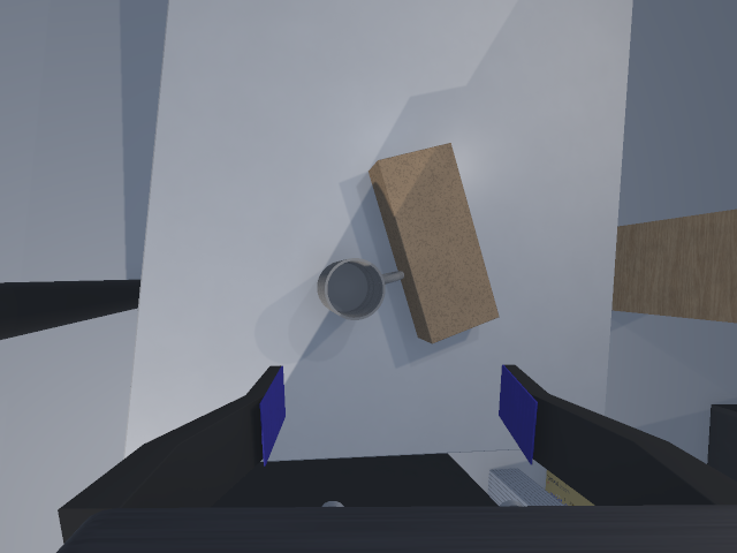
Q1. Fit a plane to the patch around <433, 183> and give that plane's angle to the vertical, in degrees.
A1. 90

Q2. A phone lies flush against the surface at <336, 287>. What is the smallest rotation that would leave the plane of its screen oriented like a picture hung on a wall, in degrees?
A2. 90

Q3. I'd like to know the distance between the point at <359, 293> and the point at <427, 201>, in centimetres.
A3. 15.2

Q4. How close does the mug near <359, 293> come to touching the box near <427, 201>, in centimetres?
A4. 0.9

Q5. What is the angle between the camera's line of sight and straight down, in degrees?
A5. 15

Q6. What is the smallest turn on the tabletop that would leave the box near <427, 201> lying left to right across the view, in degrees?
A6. 72

